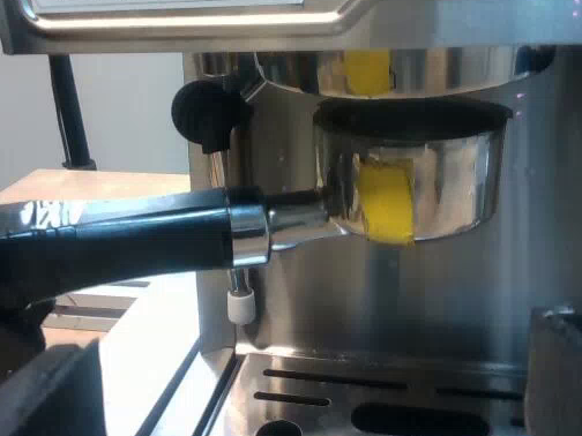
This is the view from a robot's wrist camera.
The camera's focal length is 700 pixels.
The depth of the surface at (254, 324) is 34.4 cm.
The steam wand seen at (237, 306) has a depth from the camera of 33.0 cm.
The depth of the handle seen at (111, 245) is 21.5 cm.
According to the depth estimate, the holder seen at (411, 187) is 21.5 cm from the camera.
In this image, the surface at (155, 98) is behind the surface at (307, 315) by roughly 80.3 cm.
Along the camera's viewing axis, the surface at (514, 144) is 28.6 cm out.
